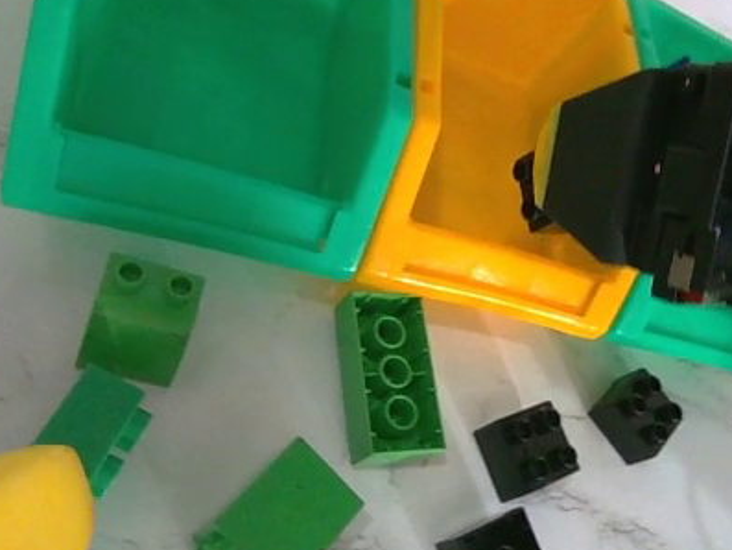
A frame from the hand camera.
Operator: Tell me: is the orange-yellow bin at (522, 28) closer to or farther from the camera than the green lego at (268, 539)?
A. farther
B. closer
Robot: A
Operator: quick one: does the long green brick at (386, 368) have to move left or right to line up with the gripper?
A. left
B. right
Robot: B
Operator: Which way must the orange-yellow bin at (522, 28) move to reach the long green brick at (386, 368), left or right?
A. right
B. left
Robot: B
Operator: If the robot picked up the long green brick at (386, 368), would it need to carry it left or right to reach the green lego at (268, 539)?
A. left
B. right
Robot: A
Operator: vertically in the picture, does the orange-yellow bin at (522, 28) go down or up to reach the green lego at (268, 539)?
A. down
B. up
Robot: A
